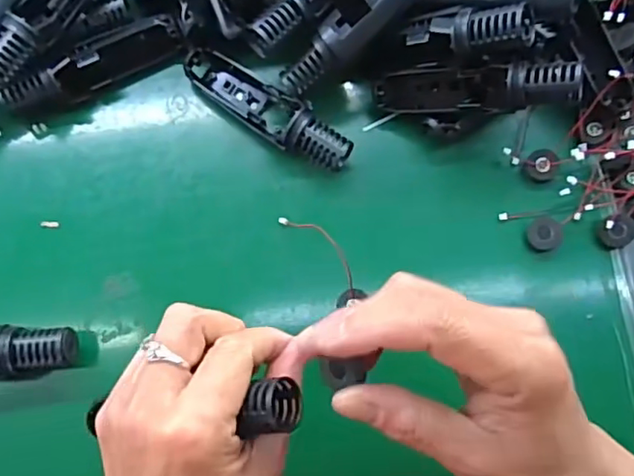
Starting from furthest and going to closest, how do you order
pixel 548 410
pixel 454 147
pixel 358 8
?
1. pixel 454 147
2. pixel 358 8
3. pixel 548 410

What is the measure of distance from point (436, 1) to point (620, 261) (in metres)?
0.200

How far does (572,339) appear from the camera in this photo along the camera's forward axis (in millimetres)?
366

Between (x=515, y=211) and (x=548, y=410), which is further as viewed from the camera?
(x=515, y=211)

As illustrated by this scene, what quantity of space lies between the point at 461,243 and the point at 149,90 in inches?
9.20

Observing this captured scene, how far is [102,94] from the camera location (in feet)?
1.298

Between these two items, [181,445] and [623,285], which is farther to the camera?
[623,285]

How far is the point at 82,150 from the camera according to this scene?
1.285 feet

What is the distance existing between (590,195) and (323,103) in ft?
0.623

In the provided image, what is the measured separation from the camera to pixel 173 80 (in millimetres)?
399

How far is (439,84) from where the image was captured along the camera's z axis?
376 mm

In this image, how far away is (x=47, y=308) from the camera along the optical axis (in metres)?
0.369

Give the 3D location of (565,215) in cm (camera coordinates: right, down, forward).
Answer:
(16.1, -1.4, 38.0)

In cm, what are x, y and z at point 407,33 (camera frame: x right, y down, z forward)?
(5.3, -12.2, 35.2)

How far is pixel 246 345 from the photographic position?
0.824 feet

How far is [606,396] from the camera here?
1.175ft

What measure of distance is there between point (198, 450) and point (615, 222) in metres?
0.289

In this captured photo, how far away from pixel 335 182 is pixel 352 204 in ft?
0.059

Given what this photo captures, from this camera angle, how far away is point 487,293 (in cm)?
37.5

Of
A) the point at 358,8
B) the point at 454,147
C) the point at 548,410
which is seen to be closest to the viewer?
the point at 548,410

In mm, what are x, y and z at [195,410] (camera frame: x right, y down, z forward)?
(-47, 67, 226)

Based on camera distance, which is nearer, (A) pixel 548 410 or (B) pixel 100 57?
(A) pixel 548 410

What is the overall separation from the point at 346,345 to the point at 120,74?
0.269 m
